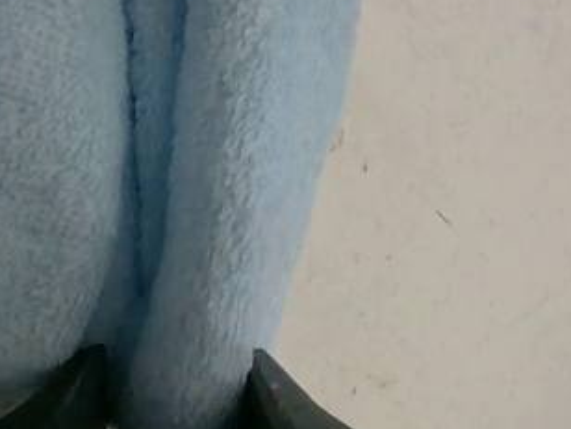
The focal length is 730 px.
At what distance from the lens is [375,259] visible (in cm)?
22.9

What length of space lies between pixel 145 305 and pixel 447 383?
168 mm

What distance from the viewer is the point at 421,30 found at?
234mm

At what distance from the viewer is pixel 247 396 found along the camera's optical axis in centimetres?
13.8

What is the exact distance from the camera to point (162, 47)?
136 millimetres

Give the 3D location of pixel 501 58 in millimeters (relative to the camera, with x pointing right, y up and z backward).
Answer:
(74, 53, -272)

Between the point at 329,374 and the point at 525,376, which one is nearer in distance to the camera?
the point at 329,374

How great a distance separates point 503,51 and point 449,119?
4.0 cm

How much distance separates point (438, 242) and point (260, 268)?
0.135 meters

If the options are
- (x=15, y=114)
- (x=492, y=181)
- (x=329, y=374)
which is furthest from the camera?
(x=492, y=181)

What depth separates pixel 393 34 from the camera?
224 mm

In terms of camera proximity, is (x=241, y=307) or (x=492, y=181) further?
(x=492, y=181)

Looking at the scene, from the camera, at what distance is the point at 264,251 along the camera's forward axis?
0.133 meters

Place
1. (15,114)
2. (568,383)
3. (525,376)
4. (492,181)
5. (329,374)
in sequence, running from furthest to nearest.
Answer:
(568,383)
(525,376)
(492,181)
(329,374)
(15,114)

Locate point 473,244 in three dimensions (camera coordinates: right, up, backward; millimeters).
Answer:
(66, -11, -273)

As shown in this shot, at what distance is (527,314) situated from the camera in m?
0.312

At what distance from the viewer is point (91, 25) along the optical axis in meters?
0.129

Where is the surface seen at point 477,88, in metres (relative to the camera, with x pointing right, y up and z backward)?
(0.063, 0.042, -0.262)

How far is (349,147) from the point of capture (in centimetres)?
21.4

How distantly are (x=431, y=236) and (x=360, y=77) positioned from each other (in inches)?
2.55

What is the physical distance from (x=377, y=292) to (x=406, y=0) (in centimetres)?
8.7

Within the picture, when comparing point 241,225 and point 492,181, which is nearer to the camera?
point 241,225

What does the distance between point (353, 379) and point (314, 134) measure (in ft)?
0.344
